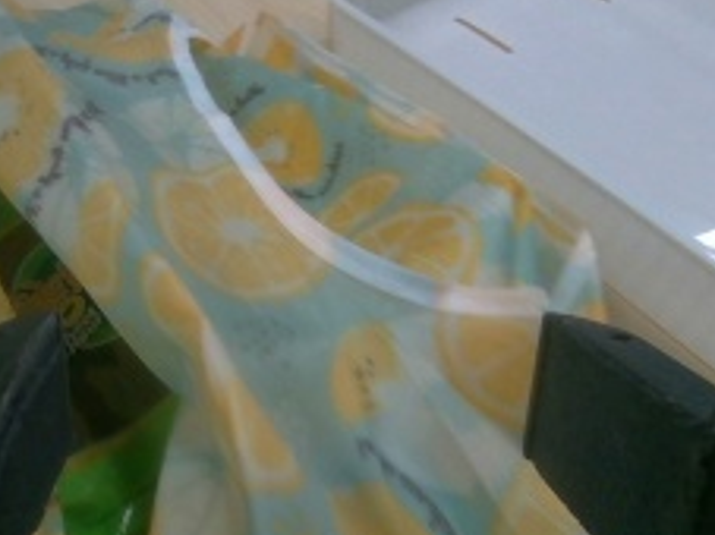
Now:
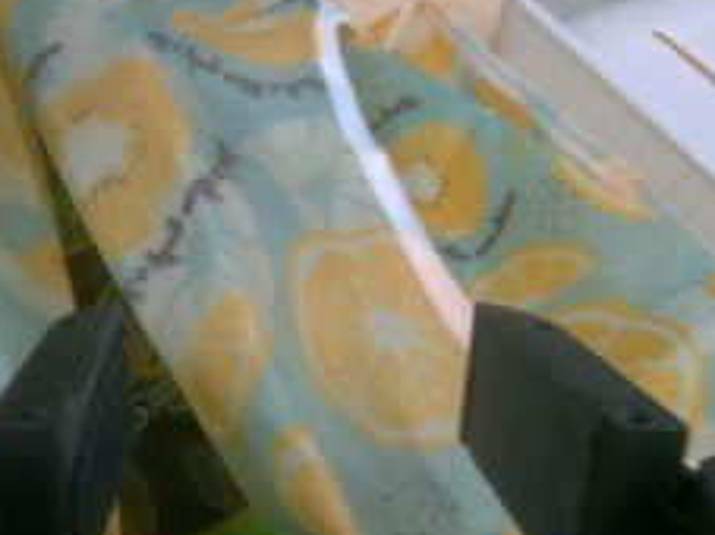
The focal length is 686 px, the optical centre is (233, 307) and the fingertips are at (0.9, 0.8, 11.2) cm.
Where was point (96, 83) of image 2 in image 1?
out of view
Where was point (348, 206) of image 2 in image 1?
[200, 153]
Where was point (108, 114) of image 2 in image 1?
[0, 88]
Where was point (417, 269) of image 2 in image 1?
[255, 187]
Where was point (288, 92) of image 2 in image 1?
[148, 80]
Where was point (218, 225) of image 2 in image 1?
[89, 145]
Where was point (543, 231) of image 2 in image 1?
[364, 166]
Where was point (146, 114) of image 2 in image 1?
[29, 82]
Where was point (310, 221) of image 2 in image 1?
[170, 162]
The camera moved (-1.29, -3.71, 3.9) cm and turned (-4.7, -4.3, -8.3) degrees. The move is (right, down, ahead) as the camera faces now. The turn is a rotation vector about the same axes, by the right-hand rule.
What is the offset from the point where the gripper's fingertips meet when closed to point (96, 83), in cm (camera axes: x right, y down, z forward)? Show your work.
Same point in image 1: out of view, so can't triangulate
Depth ≈ 13.7 cm
Right of the camera = (x - centre x) × depth / focal length = (96 - 233) × 13.7 / 686 = -2.7 cm
Down from the camera = (y - centre y) × depth / focal length = (83 - 307) × 13.7 / 686 = -4.5 cm
From the fingertips = (right, down, depth) - fingertips = (-2.7, -4.5, 13.7) - (0.9, 0.8, 11.2) = (-3.6, -5.3, 2.5) cm
If I closed now, would that point be between the fingertips? no
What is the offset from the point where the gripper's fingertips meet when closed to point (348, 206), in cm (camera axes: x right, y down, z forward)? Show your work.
Same point in image 1: (200, 153)
Lens distortion: small
Corrected for the turn = (200, 153) rotated by (4.7, 4.3, 8.3) degrees = (278, 93)
Parallax in y = 93 - 206 = -113 px
Pixels from centre = 93 - 307 = -214 px
Depth = (focal length × move down - pixels from centre × move ahead) / parallax = (686 × (-3.71) - (-214) × 3.9) / (-113) = (-2545.06 - (-834.6)) / (-113) = -1710.46 / (-113) = 15.1 cm
Right of the camera = (x - centre x) × depth / focal length = (348 - 233) × 15.1 / 686 = 2.5 cm
Down from the camera = (y - centre y) × depth / focal length = (206 - 307) × 15.1 / 686 = -2.2 cm
From the fingertips = (right, down, depth) - fingertips = (2.5, -2.2, 15.1) - (0.9, 0.8, 11.2) = (1.6, -3.0, 3.9) cm
If I closed now, would that point be between the fingertips? no
